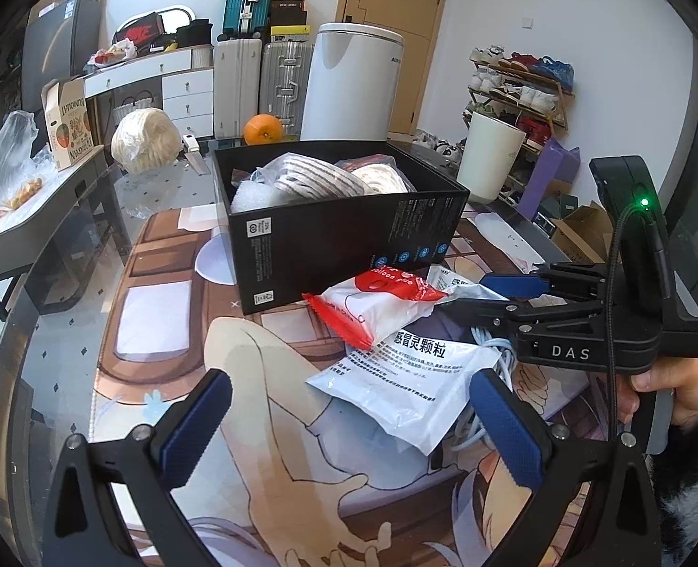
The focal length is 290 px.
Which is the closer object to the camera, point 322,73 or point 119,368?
point 119,368

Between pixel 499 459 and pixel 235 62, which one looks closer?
pixel 499 459

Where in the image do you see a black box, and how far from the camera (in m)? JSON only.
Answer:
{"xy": [335, 239], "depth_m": 0.169}

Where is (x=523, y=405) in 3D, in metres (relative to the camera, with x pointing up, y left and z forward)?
(-0.041, -0.058, 0.076)

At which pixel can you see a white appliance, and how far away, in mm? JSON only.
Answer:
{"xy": [353, 82], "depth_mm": 326}

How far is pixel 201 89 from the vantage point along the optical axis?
1.297 m

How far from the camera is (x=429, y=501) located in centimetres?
10.6

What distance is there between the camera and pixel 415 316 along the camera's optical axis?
16.3 centimetres

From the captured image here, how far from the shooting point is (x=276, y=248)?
15.2cm

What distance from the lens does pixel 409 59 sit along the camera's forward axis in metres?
1.901

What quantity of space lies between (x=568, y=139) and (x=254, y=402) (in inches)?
72.50

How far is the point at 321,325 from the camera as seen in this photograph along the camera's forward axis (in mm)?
180

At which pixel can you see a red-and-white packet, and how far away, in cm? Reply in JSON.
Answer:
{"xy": [377, 304], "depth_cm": 15.1}

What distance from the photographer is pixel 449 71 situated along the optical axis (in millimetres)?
1809

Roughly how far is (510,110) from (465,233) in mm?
1649

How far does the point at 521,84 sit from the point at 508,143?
4.843 ft

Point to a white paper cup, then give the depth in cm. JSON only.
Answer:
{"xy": [490, 158], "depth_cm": 33.6}

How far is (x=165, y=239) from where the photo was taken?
8.64 inches

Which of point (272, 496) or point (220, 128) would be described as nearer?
point (272, 496)

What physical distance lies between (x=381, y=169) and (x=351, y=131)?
194 mm

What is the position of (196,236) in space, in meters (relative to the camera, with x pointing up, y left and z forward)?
(0.043, 0.138, 0.229)
